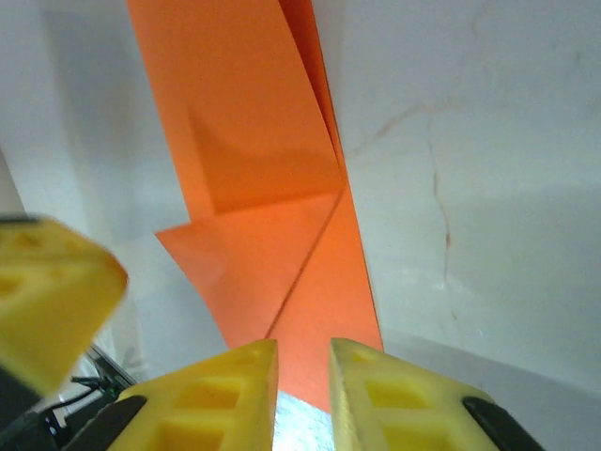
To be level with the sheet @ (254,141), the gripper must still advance 2.8 in.
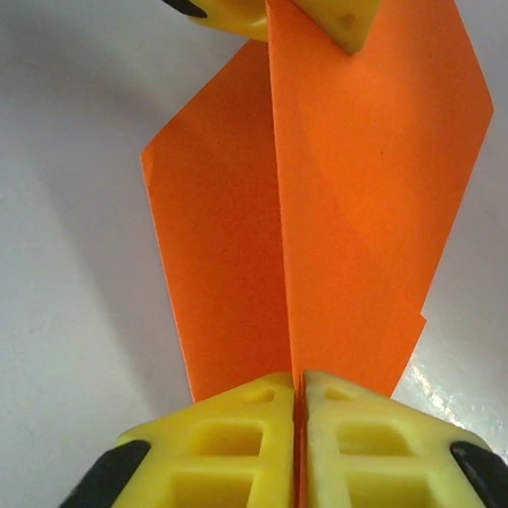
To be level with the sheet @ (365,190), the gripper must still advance 2.1 in.
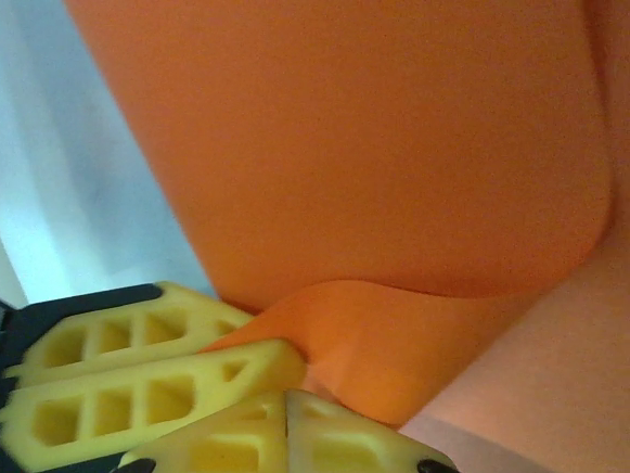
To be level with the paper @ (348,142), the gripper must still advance 0.3 in.
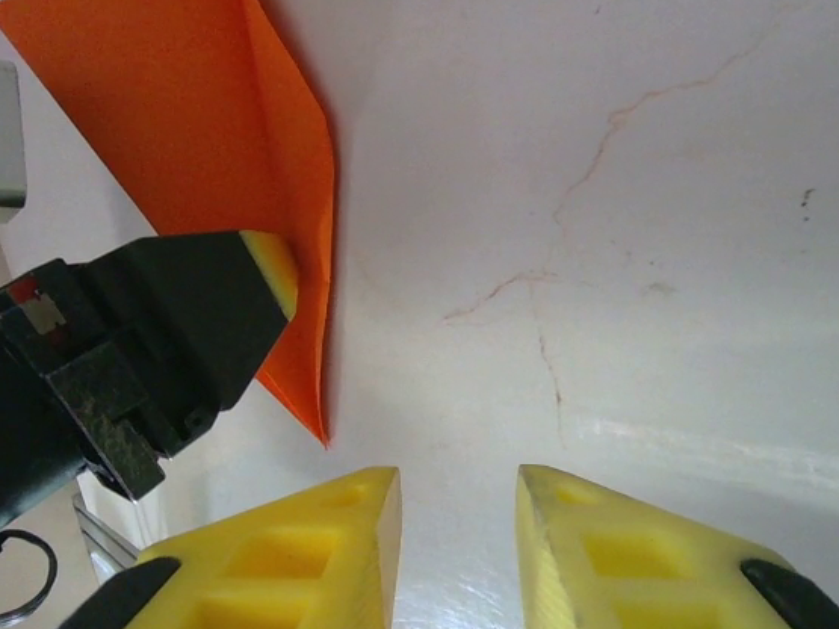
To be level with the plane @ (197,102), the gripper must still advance 6.0 in.
